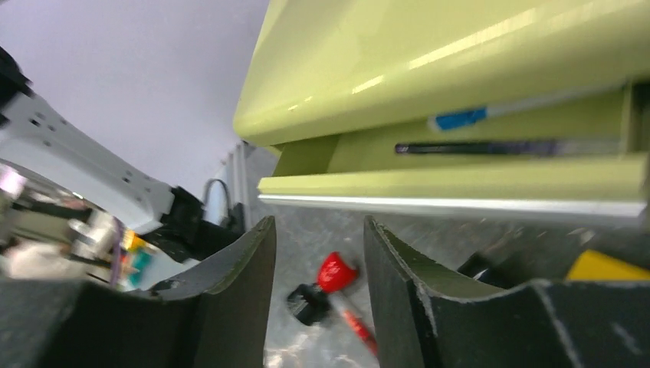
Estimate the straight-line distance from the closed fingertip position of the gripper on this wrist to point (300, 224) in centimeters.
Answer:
31.6

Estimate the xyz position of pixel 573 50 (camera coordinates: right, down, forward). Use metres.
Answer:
(0.082, -0.044, 0.107)

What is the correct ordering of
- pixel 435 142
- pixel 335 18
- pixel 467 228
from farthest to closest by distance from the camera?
1. pixel 467 228
2. pixel 435 142
3. pixel 335 18

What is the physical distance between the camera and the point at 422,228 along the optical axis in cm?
31.7

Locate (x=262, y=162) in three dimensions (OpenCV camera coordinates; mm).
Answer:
(-118, -45, 646)

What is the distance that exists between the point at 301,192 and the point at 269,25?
0.158m

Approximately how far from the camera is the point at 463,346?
5.3 centimetres

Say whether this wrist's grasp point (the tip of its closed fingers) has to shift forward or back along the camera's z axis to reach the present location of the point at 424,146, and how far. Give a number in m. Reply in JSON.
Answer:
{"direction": "forward", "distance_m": 0.088}

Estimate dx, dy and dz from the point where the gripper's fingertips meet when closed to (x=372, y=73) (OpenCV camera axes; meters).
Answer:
(0.025, -0.071, 0.012)

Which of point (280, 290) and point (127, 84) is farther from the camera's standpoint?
point (127, 84)

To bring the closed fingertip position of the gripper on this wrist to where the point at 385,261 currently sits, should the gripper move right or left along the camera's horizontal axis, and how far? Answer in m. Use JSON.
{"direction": "right", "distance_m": 0.020}

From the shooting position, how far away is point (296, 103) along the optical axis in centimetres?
21.6

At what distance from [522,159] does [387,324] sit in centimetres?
13.7

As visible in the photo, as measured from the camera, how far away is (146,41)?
23.53 inches

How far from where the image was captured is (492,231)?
0.878 ft

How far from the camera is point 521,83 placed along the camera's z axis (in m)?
0.125

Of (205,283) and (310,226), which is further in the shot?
(310,226)

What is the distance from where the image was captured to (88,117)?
2.144ft

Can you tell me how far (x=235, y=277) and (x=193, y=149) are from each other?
29.03 inches

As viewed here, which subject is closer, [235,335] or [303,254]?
[235,335]

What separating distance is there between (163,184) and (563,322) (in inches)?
19.30

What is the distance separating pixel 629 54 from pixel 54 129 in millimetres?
461

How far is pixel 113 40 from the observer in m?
0.584

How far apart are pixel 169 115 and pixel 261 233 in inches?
26.45

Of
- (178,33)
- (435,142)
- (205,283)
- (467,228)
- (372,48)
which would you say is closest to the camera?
(205,283)

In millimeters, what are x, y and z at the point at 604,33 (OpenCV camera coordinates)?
(85, -46, 100)

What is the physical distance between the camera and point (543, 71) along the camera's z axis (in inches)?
4.61
